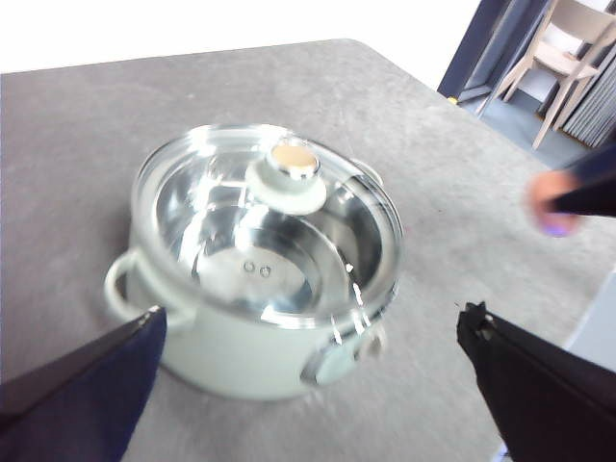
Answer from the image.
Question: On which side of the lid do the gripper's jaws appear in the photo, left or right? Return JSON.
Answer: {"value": "right"}

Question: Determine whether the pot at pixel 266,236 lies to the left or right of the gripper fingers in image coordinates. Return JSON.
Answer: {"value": "left"}

